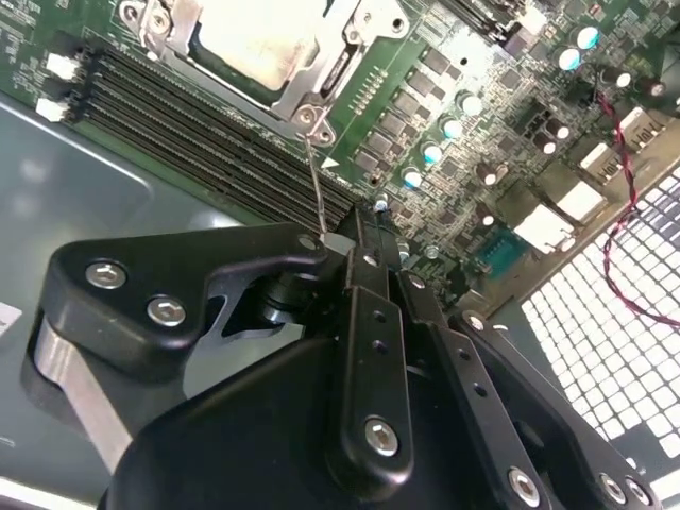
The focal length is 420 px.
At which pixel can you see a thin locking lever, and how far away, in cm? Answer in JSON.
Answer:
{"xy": [316, 181], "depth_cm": 20.4}

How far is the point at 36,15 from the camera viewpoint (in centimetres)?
17.2

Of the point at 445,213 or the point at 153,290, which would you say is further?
the point at 445,213

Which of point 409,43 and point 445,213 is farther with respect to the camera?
point 445,213

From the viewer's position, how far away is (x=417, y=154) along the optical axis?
0.654ft

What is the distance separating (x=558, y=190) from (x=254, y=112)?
0.458 ft

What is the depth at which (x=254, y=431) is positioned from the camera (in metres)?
0.062

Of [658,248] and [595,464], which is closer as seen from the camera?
[595,464]

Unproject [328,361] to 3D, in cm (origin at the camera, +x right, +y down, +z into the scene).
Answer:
(-0.2, 2.1, 8.3)

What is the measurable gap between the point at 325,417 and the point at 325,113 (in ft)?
0.485

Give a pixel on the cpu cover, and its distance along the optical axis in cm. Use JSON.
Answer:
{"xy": [320, 64], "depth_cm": 17.4}

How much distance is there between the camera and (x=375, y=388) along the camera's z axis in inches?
2.79

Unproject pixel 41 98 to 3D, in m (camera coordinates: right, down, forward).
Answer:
(-0.124, -0.065, 0.175)

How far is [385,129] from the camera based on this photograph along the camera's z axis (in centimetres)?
18.9

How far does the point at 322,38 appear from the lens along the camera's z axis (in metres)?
0.168

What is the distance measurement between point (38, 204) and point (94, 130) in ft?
0.157

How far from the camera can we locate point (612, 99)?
0.582 feet

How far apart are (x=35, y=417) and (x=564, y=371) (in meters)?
0.293

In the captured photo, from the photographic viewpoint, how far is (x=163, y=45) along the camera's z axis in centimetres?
17.4
